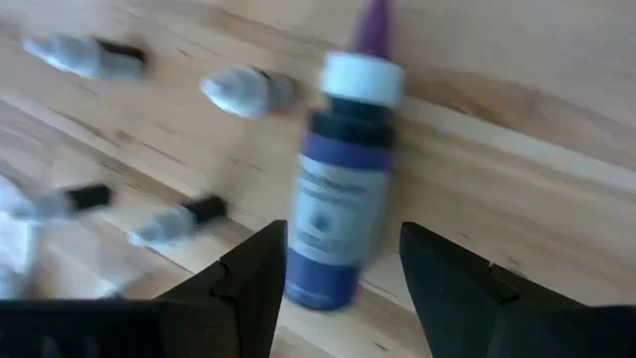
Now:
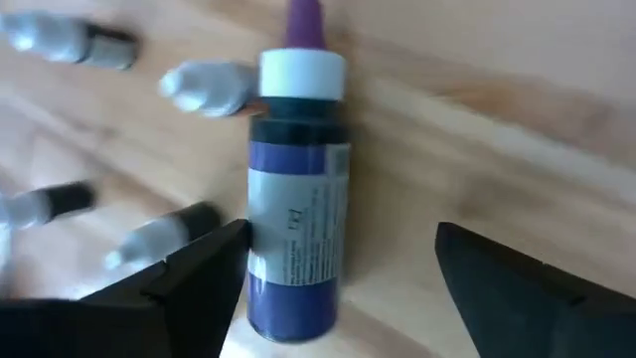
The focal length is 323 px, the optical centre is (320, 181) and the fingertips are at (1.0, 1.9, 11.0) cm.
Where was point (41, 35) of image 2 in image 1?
[68, 54]
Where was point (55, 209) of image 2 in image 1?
[79, 205]
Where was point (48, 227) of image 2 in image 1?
[70, 222]
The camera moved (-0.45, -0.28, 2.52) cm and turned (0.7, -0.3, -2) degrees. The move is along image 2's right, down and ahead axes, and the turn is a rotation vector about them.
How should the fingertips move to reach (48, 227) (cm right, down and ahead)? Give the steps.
Same point in image 1: (70, 222)
Lens distortion: small
Corrected for the turn = (70, 222) rotated by (-0.7, 0.3, 2) degrees = (71, 217)
Shift in x = 71 - 48 = 23 px
Pixels from centre = 71 - 320 = -249 px
Depth = (focal length * move right - pixels from centre * move ahead) / shift = (323 * (-0.45) - (-249) * 2.52) / 23 = (-145.35 - (-627.48)) / 23 = 482.13 / 23 = 21.0 cm
Right of the camera ≈ -18.0 cm
Down from the camera ≈ 3.0 cm
From the fingertips = (right, down, depth) - fingertips = (-18.0, 3.0, 21.0) - (1.0, 1.9, 11.0) = (-19.0, 1.1, 10.0) cm
Between the fingers? no
